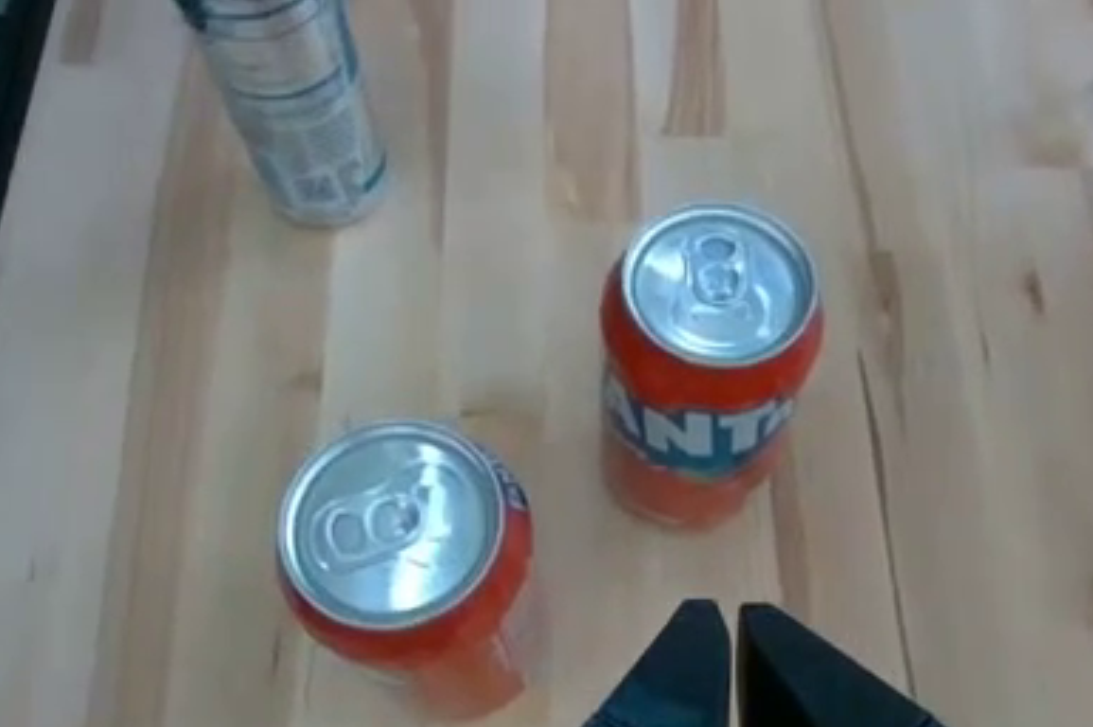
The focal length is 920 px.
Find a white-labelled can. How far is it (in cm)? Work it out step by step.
Position in the image: (279, 49)
Opposite edges: (234, 119), (356, 63)
Size in pixels = sqrt((356 - 234)^2 + (119 - 63)^2) = 134 px
Physical size: about 5.0 cm
Distance from the camera = focal length * physical size / size in pixels = 920 * 5.0 / 134 = 34.3 cm
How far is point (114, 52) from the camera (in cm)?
42.5
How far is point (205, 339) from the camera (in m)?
0.374
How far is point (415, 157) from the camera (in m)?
0.414
